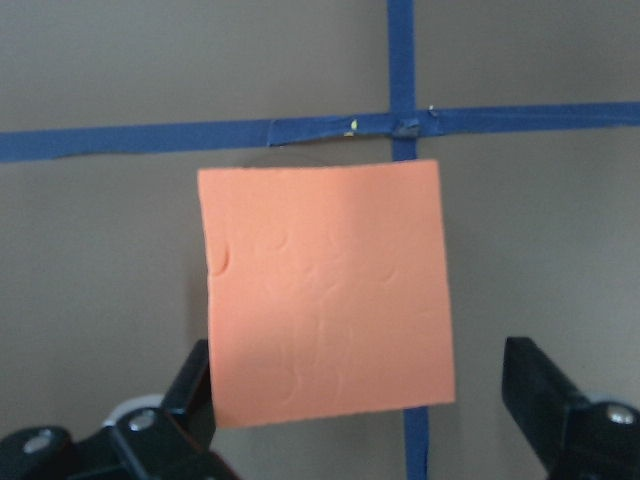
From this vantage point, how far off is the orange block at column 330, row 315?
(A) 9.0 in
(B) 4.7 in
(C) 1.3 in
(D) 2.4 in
B

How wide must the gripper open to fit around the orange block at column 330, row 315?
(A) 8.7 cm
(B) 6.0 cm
B

